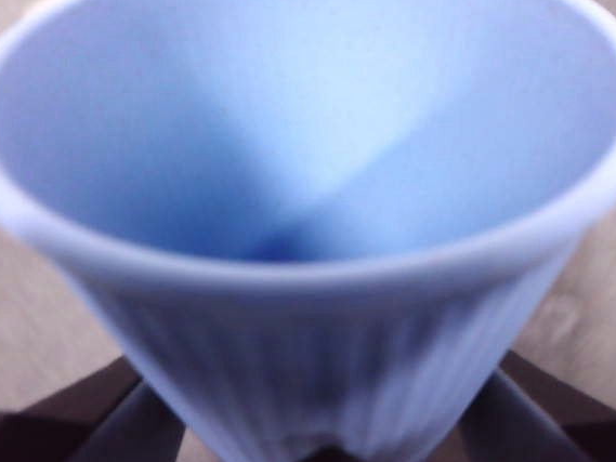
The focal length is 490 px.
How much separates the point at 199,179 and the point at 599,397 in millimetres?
138

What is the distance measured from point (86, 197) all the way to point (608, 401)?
0.520 ft

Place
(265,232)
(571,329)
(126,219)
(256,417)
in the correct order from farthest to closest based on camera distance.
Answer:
1. (571,329)
2. (265,232)
3. (126,219)
4. (256,417)

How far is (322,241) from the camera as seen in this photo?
0.129 meters

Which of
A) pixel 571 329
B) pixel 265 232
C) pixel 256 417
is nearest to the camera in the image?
pixel 256 417

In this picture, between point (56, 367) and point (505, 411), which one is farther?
point (56, 367)

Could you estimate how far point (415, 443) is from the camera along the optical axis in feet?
0.277

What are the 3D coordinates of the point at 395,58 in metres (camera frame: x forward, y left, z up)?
(0.098, -0.018, 0.035)

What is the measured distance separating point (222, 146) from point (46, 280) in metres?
0.123

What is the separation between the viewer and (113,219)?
0.089 m

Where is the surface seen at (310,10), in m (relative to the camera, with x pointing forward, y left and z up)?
(0.097, 0.000, 0.044)

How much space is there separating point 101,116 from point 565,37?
76mm

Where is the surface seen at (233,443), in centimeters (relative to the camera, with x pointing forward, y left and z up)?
(8.0, 1.2, -3.4)

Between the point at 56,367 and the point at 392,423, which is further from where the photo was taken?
the point at 56,367

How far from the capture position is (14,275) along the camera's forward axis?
195mm

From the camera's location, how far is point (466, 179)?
9.6 centimetres

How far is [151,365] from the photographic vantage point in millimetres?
66

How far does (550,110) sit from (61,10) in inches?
3.07

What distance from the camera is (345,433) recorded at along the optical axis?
0.071m

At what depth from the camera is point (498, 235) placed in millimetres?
48

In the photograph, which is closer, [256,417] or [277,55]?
[256,417]

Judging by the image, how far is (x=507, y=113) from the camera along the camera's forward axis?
8.4 centimetres

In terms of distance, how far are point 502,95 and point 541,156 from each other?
0.047 feet
